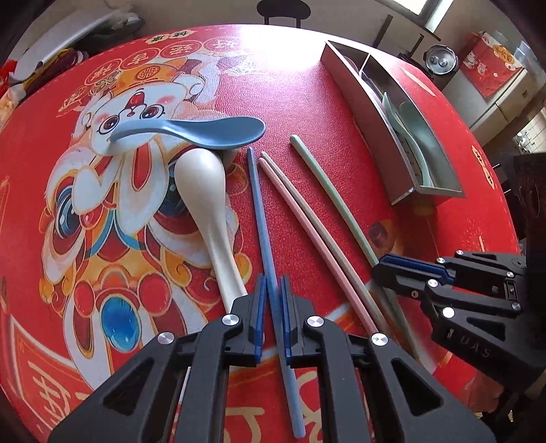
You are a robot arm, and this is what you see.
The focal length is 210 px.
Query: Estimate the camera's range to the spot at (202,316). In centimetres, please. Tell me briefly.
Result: Along the camera's viewing axis, the spot at (202,316) is 11.8 centimetres out.
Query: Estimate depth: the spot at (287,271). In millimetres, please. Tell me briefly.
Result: Measured from the camera, the spot at (287,271) is 137 millimetres away.
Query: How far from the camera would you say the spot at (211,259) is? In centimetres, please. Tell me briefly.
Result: Relative to the camera, the spot at (211,259) sits at a depth of 12.8 centimetres.
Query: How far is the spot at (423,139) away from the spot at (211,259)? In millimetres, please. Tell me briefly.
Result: Taking depth into account, the spot at (423,139) and the spot at (211,259) are 267 millimetres apart.
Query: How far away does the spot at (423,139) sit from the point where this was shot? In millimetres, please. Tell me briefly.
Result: The spot at (423,139) sits 192 millimetres from the camera.
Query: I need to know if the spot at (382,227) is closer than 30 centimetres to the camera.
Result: Yep
